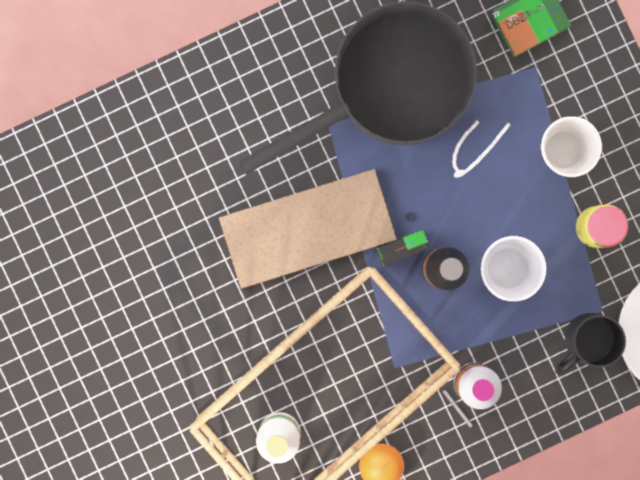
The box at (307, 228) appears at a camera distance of 3.19 meters.
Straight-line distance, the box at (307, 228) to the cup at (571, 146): 0.40 meters.
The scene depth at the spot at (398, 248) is 3.14 meters.
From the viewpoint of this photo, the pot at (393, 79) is 3.22 meters away.
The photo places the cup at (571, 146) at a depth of 3.22 meters.
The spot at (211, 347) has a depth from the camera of 3.23 meters.
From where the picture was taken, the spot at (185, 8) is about 3.92 meters away.
